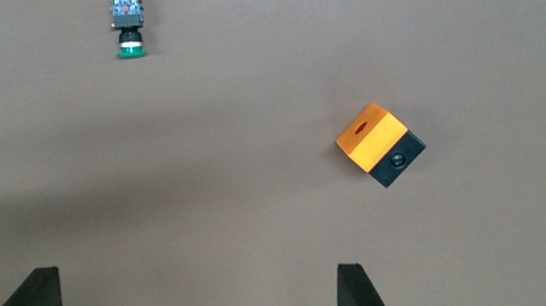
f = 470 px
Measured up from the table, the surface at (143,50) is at 2.0 centimetres.
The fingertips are 47.4 centimetres off the table.
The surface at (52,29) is 0.0 centimetres above the table.
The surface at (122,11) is 2.7 centimetres above the table.
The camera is 62.5 centimetres above the table.
